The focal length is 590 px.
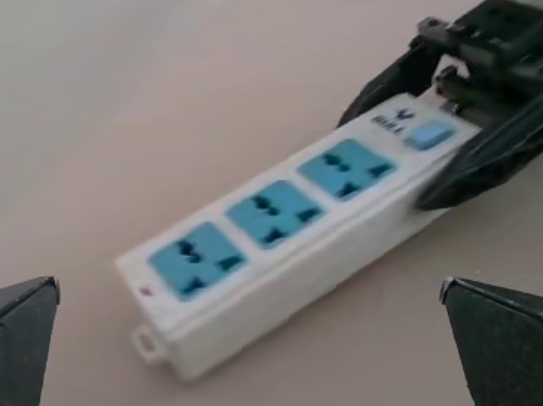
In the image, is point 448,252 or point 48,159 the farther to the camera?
point 48,159

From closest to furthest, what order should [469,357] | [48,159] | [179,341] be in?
[469,357], [179,341], [48,159]

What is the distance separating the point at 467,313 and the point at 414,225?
0.19 meters

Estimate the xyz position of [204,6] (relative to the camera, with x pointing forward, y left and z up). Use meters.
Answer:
(0.541, 0.061, 0.176)

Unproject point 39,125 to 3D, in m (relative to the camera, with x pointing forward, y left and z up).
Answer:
(0.437, 0.177, 0.060)

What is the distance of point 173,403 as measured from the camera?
0.25m

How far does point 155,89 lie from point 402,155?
23.1cm

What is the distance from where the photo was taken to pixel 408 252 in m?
0.29

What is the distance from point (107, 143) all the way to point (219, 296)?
0.20 m

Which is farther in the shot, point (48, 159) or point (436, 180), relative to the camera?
point (48, 159)

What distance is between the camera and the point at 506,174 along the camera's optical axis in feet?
0.91

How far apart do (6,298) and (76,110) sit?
1.271ft

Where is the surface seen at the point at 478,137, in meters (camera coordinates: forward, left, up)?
(0.270, -0.088, 0.028)

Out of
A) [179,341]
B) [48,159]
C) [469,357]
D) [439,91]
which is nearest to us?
[469,357]

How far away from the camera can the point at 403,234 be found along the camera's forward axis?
0.929ft

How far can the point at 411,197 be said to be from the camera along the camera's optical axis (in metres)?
0.27

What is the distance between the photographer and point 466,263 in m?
0.28

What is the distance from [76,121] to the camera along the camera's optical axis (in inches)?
16.96

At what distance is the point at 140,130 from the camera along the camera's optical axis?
40.7cm

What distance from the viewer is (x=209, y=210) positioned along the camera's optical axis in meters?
0.28

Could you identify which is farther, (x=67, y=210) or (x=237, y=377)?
(x=67, y=210)

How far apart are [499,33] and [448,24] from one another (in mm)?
32

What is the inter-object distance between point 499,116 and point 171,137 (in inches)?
7.94
